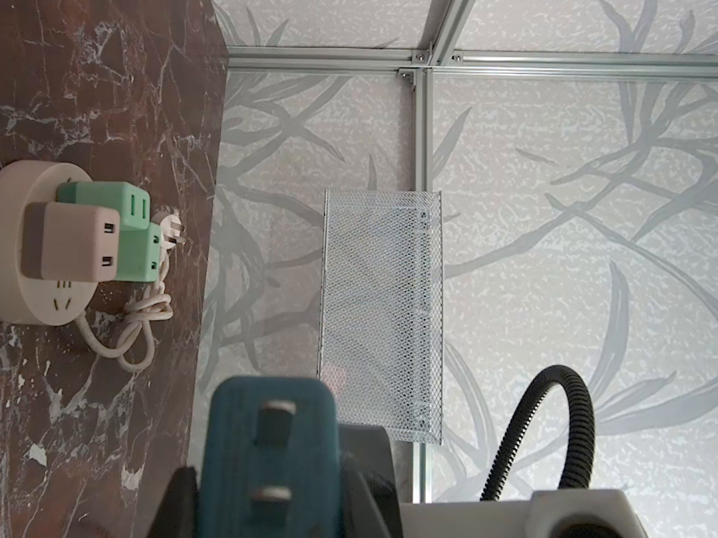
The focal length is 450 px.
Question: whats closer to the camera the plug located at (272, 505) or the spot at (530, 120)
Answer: plug located at (272, 505)

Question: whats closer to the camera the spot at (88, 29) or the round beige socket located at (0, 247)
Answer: round beige socket located at (0, 247)

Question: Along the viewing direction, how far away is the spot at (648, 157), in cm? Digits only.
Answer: 87.0

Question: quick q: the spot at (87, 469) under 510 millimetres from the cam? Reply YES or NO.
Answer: YES

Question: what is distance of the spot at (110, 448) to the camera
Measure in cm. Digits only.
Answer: 41.5

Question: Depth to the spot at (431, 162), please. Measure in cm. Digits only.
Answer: 82.4

